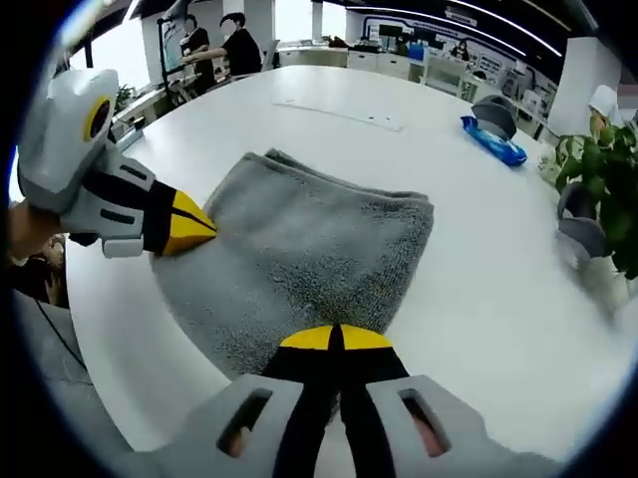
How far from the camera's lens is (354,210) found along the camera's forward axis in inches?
5.77

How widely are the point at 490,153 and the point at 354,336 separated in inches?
17.35

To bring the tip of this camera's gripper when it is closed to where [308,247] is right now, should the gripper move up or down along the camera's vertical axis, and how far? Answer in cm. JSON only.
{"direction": "up", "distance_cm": 4.6}

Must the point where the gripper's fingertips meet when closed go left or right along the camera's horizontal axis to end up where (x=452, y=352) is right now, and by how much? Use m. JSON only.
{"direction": "right", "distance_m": 0.079}

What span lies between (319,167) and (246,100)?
1.295 ft

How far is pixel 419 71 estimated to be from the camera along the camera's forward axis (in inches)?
70.39

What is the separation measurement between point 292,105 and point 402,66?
230.4 cm

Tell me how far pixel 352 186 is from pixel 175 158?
316mm

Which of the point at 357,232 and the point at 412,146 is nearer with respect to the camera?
the point at 357,232

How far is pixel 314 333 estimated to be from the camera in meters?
0.095

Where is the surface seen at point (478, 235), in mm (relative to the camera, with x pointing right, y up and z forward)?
(160, -3, 186)

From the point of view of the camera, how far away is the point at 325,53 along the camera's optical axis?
221.1cm

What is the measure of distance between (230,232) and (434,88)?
262.1 centimetres

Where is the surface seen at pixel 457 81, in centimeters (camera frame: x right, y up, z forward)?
(141.5, 169.6, 156.9)

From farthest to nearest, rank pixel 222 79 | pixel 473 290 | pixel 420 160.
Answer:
pixel 222 79 → pixel 420 160 → pixel 473 290

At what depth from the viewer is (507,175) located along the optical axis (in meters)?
0.273

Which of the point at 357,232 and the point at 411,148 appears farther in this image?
the point at 411,148

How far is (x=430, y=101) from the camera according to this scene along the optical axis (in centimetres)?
48.9

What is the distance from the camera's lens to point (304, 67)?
2.548ft

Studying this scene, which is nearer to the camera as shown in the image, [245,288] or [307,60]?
[245,288]

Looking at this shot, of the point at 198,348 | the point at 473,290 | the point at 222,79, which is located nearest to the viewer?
the point at 198,348

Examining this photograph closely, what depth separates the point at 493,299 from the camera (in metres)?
0.142

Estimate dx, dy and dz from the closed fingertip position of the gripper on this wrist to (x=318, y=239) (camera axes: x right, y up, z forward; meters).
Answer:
(-0.019, 0.051, 0.013)

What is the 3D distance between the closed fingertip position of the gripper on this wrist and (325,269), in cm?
3.6

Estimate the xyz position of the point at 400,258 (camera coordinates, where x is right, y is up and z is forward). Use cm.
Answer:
(4.3, -1.6, 12.3)

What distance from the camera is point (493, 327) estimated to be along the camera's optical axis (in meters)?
0.127

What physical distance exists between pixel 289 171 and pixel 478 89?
8.519 ft
